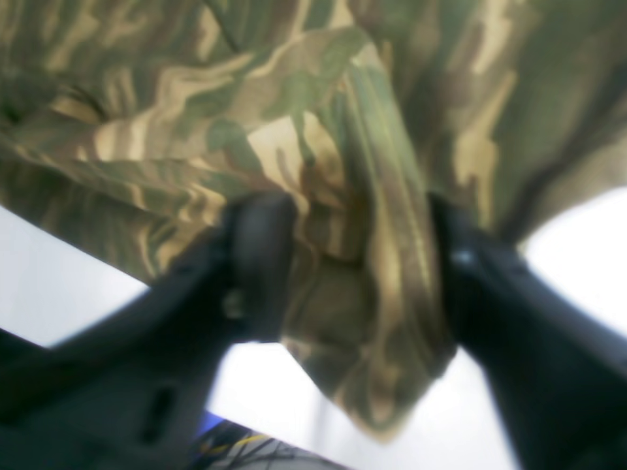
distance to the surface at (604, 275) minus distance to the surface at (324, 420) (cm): -6.1
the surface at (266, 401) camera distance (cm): 21.8
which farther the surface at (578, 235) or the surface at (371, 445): surface at (371, 445)
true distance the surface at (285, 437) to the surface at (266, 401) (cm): 2.3
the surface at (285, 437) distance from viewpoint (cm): 21.3
